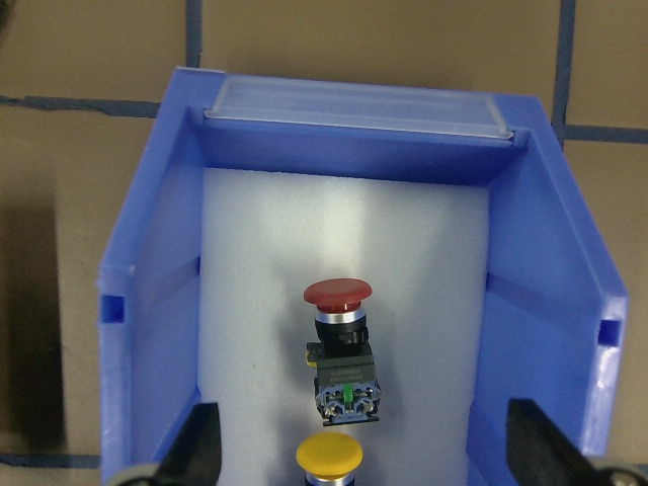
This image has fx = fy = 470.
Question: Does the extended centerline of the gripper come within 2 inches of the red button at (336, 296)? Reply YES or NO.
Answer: YES

